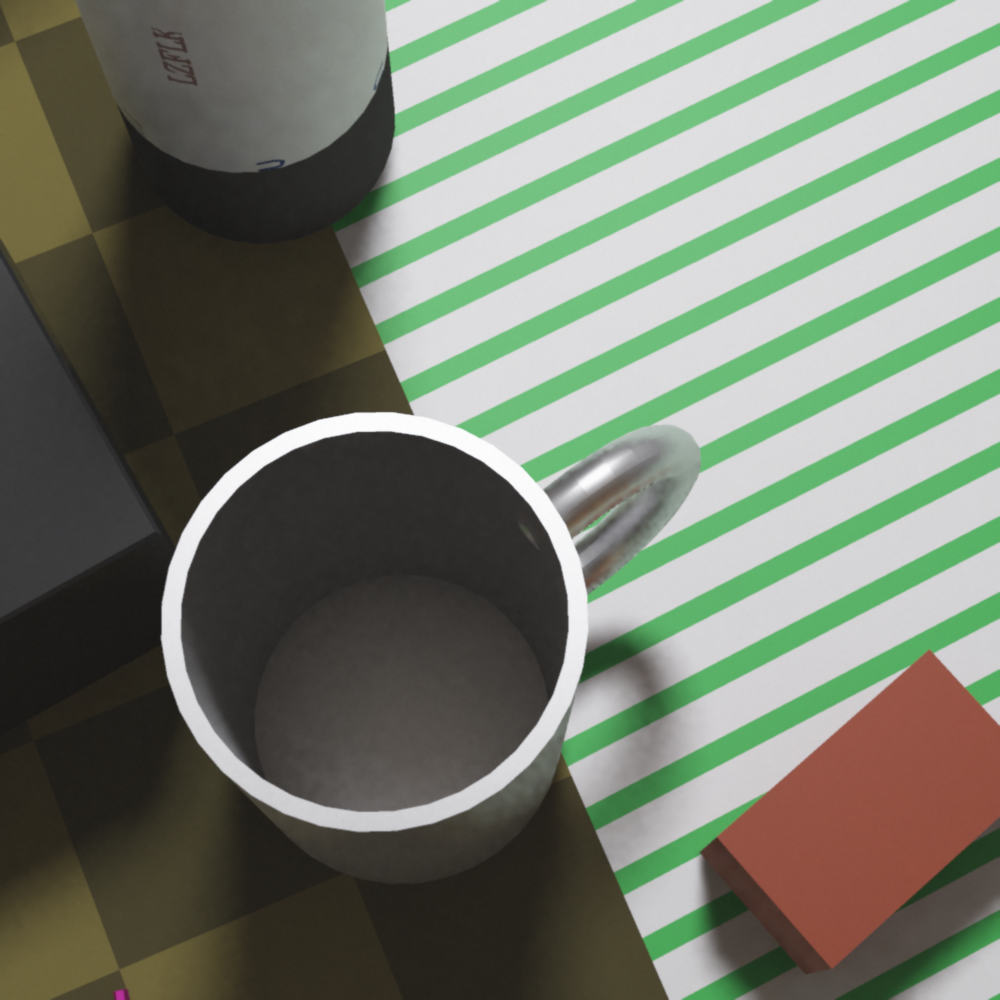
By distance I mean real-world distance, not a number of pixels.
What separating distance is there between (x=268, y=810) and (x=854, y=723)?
0.415 ft

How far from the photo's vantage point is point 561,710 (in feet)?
1.080

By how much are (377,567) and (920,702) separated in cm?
11.5

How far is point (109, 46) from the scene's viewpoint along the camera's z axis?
39.3 centimetres

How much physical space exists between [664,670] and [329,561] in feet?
0.257

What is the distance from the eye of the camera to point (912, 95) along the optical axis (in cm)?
48.0

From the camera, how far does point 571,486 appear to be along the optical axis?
354 mm

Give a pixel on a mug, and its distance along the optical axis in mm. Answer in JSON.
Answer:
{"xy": [401, 629], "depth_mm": 444}

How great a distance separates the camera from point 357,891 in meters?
0.434

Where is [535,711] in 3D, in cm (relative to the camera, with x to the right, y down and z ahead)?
(0.7, 4.5, 43.9)

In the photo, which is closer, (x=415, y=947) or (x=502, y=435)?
(x=415, y=947)

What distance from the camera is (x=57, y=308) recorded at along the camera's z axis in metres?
0.466

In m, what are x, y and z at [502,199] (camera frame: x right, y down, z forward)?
(0.001, -0.068, 0.473)

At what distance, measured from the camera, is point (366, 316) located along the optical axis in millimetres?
465

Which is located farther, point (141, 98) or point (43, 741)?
point (43, 741)

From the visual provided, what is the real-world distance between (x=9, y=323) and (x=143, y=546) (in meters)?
0.049

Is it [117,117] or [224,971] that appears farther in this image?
[117,117]

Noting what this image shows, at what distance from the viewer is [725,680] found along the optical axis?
446mm
